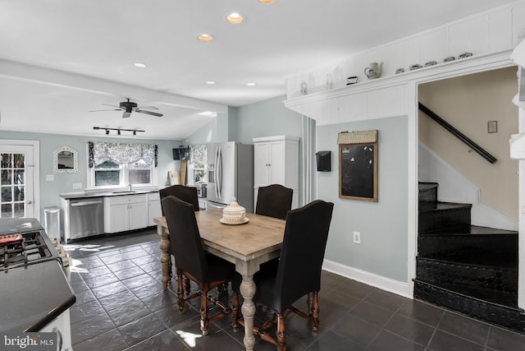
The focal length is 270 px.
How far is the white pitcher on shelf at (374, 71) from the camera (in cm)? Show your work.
Edge pixels: (363, 70), (382, 70)
True span ≈ 19.8 cm
Span in pixels = 382 − 363 = 19 px
Distance from the camera = focal length × true span / span in pixels = 270 × 19.8 / 19 = 281.4 cm
